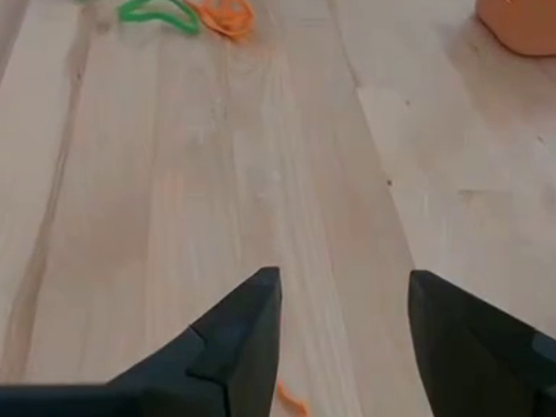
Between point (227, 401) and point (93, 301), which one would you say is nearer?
point (227, 401)

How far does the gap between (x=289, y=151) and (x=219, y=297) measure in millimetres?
108

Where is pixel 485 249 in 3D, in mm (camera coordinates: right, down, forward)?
(121, 24, 267)

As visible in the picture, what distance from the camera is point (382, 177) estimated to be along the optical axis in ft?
0.96

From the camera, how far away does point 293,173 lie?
283 mm

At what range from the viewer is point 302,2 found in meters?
0.41

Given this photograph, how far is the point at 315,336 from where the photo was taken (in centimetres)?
22.2

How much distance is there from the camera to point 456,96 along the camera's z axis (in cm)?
35.5

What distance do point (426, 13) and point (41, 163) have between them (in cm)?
35.0

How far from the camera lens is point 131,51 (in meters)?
0.33

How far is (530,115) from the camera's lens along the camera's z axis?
0.35m

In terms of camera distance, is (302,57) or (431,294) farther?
(302,57)

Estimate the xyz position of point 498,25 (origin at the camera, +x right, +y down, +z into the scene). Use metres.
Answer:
(0.195, -0.162, 0.403)

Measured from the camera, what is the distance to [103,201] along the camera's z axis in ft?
0.83

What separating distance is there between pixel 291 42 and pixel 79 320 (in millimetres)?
256

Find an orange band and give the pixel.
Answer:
[289, 409]

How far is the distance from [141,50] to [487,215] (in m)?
0.26

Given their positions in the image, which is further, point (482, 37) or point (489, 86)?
point (482, 37)
